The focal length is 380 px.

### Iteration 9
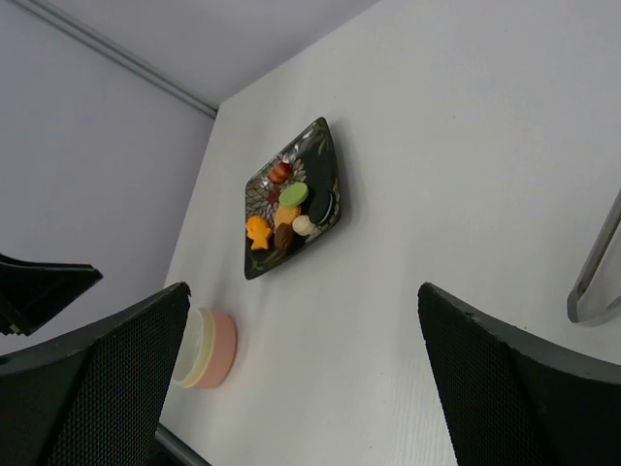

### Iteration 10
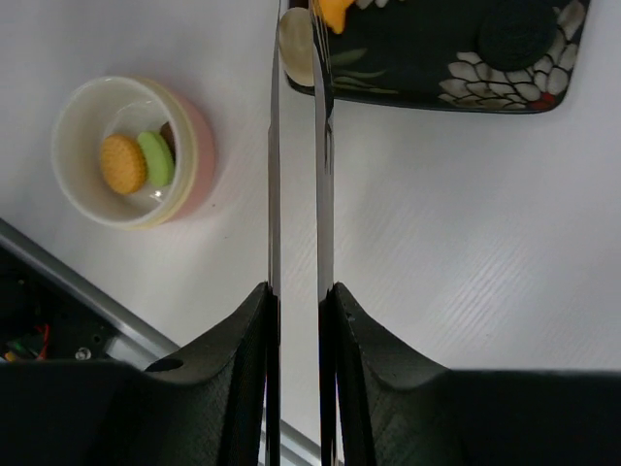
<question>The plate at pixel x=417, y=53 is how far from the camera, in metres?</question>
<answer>I'd say 0.27 m.</answer>
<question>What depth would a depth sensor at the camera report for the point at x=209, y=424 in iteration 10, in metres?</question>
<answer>Maybe 0.05 m.</answer>
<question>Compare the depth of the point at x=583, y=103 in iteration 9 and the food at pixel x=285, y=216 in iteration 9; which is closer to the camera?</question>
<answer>The point at x=583, y=103 in iteration 9.</answer>
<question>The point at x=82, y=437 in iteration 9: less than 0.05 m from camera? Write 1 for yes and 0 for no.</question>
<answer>0</answer>
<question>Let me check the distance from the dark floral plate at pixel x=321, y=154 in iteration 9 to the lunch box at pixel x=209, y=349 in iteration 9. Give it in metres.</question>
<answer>Somewhere around 0.31 m.</answer>
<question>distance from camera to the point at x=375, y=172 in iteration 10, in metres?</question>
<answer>The point at x=375, y=172 in iteration 10 sits about 0.30 m away.</answer>
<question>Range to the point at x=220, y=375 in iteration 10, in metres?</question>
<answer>The camera is 0.06 m from the point at x=220, y=375 in iteration 10.</answer>
